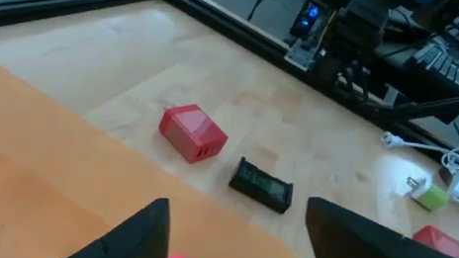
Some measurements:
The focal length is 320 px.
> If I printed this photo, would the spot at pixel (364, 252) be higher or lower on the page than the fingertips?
lower
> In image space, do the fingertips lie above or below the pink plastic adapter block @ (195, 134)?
below
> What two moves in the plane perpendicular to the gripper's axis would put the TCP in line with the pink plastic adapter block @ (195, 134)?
left by 2.3 cm, then down by 3.5 cm
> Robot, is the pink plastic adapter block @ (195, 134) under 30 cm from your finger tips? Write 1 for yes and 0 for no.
1
